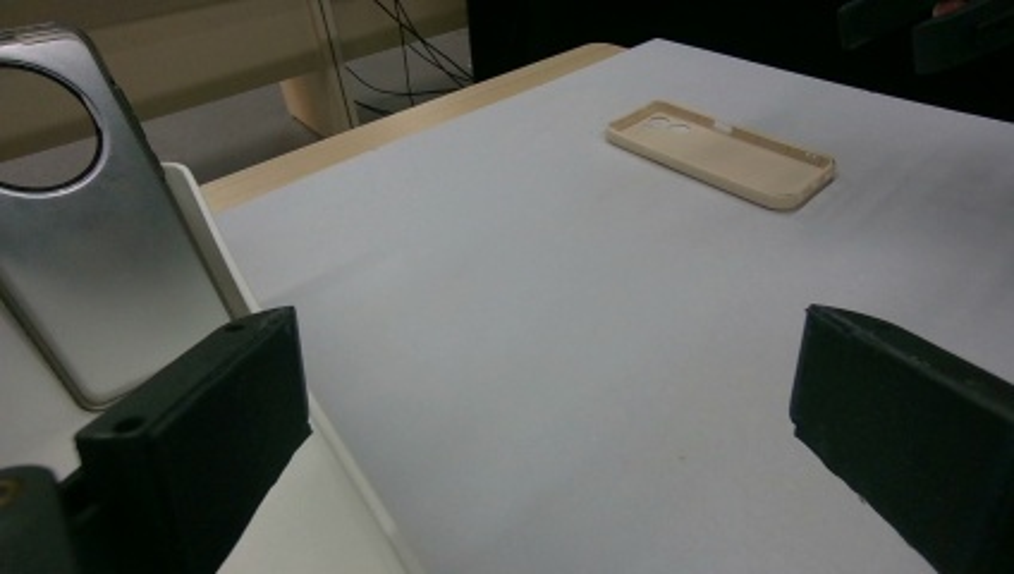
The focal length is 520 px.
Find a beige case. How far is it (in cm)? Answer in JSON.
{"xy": [723, 149], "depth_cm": 42.6}
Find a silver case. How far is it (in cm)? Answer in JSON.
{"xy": [84, 240], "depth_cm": 23.9}
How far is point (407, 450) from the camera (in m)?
0.235
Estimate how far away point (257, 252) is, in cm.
35.4
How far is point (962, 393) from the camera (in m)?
0.064
